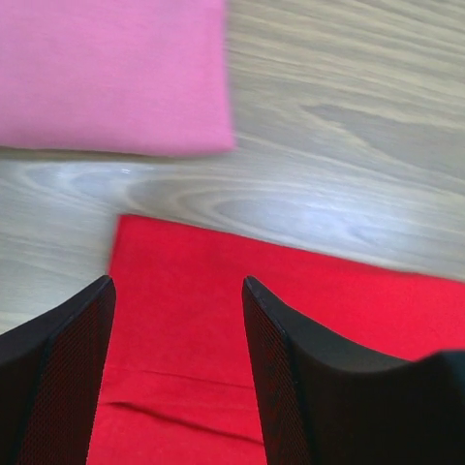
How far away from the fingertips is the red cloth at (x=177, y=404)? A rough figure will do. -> Approximately 15 centimetres.
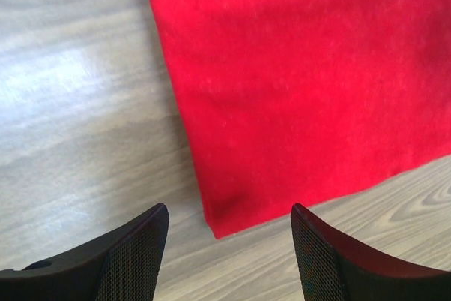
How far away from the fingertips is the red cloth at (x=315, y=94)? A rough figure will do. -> Approximately 9 centimetres.
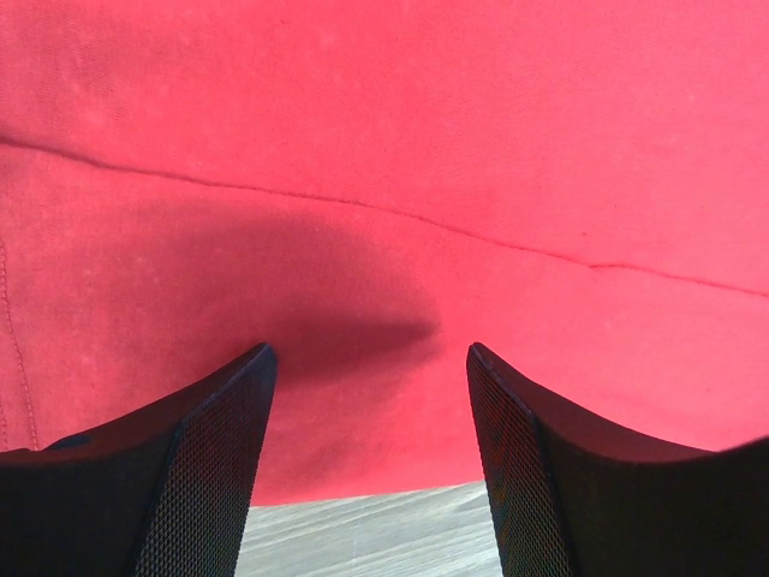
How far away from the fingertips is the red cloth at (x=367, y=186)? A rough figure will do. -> Approximately 5 centimetres.
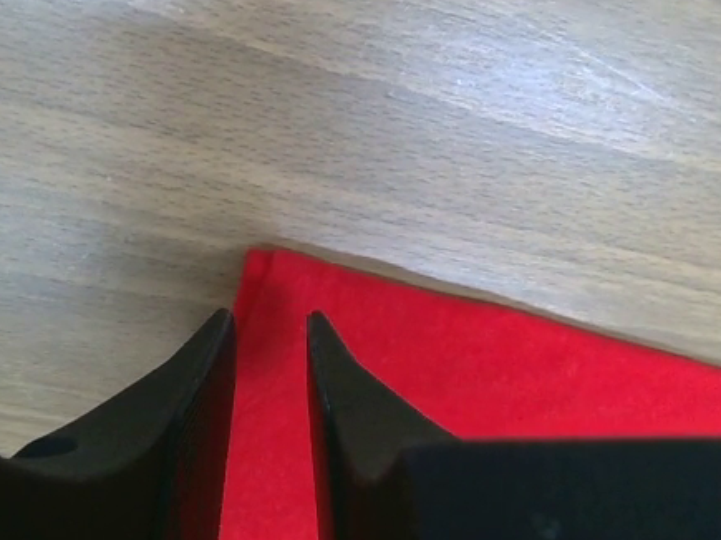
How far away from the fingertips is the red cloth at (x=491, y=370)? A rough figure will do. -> Approximately 8 centimetres.
